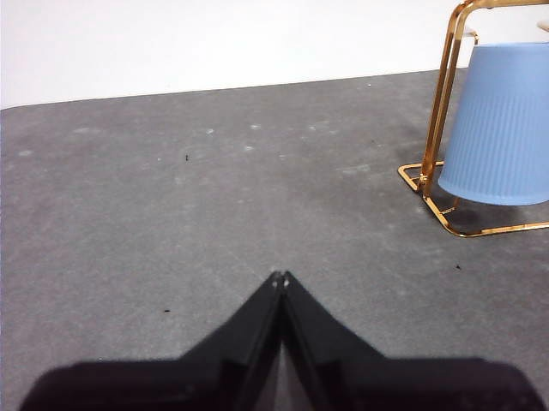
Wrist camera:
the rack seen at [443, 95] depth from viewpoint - 0.34 metres
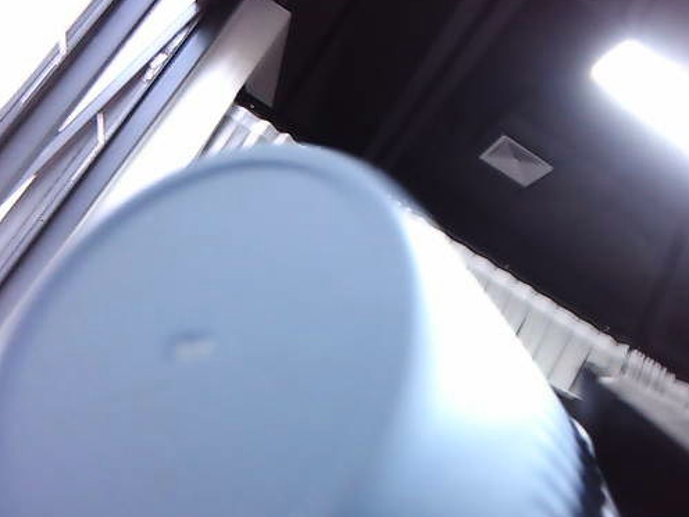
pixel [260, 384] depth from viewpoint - 0.07 metres
